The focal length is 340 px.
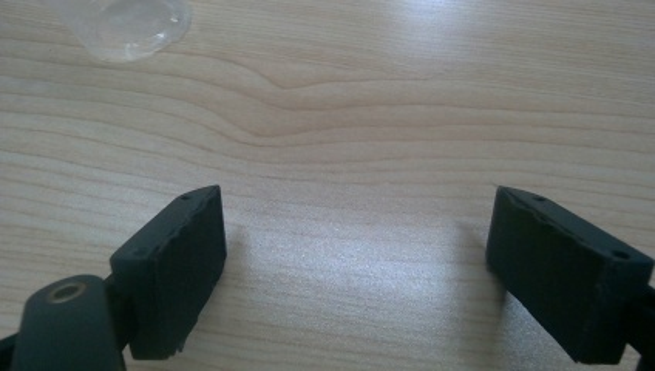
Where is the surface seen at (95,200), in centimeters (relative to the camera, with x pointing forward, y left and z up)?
(11.3, 7.8, -0.5)

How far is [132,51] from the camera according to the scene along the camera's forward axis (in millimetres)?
145

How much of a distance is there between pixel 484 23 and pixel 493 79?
3.4cm

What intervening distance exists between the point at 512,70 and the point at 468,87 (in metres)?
0.022

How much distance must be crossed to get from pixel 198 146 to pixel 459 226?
0.095 m

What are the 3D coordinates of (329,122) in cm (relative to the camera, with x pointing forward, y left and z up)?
(12.8, -0.1, 2.4)

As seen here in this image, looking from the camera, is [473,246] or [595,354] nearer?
[595,354]

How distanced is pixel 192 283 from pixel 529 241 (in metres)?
0.075

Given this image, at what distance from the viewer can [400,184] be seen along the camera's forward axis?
0.379 feet

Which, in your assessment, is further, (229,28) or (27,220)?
(229,28)

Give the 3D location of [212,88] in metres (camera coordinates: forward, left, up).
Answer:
(0.135, 0.046, 0.039)

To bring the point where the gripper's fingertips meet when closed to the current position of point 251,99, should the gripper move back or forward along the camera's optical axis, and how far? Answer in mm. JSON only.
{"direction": "forward", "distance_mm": 20}

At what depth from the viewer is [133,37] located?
0.149 metres

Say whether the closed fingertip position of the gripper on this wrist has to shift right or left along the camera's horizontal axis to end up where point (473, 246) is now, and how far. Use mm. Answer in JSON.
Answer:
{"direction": "right", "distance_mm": 37}

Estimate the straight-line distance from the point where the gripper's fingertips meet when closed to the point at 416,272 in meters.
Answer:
0.029

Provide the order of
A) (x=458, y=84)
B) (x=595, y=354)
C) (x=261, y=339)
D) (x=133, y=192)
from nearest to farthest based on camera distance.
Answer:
1. (x=595, y=354)
2. (x=261, y=339)
3. (x=133, y=192)
4. (x=458, y=84)

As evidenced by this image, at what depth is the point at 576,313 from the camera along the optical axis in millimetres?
64

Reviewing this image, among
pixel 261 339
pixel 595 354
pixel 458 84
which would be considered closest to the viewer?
pixel 595 354

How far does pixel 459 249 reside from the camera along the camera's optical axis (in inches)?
4.14

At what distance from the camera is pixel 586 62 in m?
0.142

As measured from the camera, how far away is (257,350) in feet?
0.303

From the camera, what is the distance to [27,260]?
0.103 m

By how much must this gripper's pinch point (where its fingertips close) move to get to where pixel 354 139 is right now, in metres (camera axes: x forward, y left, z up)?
(0.012, -0.001, 0.023)

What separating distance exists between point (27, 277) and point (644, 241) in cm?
19.3

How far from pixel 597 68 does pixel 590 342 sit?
128 millimetres

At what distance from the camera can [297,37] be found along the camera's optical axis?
0.150m

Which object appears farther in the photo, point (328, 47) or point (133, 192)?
point (328, 47)
